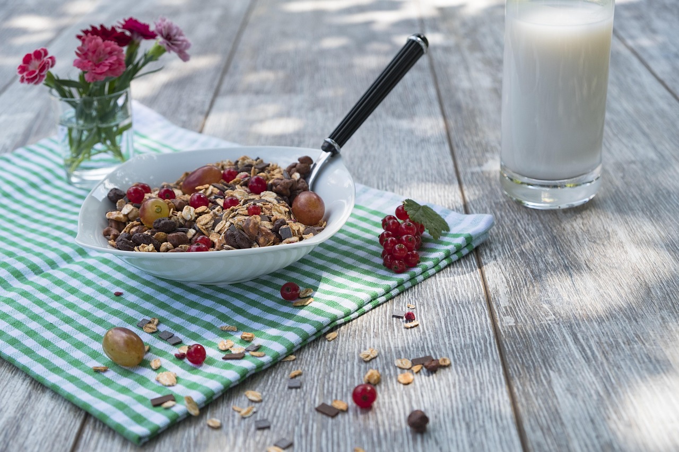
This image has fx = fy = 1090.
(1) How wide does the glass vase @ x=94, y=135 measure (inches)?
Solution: 2 in
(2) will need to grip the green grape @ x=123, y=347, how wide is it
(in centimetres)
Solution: 2 cm
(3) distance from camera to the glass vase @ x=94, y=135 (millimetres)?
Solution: 827 mm
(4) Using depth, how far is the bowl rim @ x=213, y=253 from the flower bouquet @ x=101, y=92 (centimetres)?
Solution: 24 cm
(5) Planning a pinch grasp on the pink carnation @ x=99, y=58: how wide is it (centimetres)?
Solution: 4 cm
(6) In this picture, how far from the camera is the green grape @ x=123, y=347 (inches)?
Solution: 24 in
